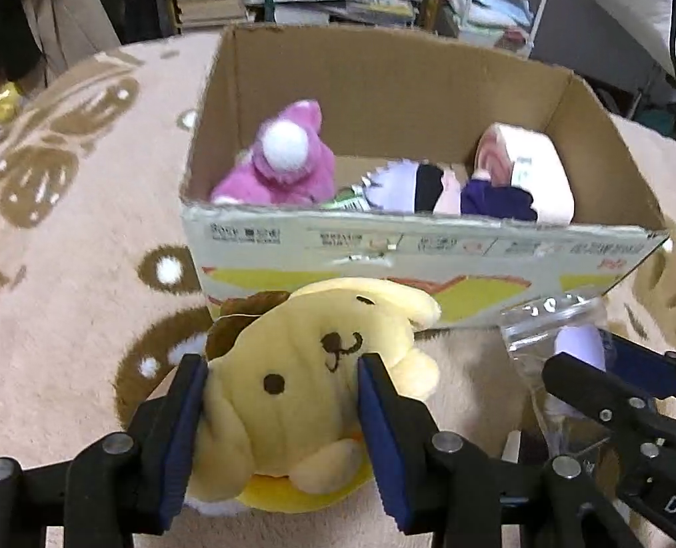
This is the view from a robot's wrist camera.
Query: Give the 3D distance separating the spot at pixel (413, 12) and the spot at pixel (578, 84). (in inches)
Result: 34.7 in.
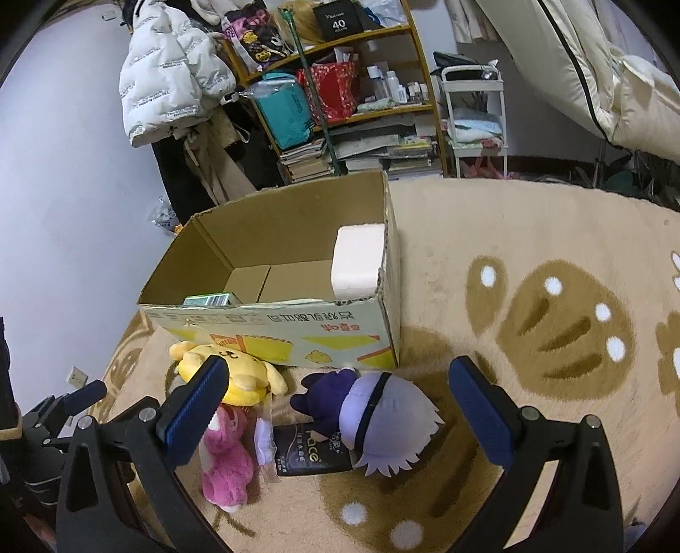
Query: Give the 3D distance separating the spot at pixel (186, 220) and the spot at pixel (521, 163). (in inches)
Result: 65.3 in.
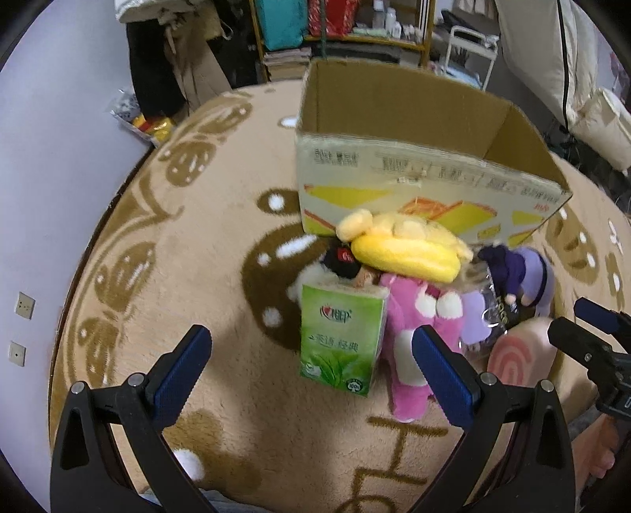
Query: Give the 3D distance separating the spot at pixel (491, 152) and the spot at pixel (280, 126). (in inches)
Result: 11.8 in.
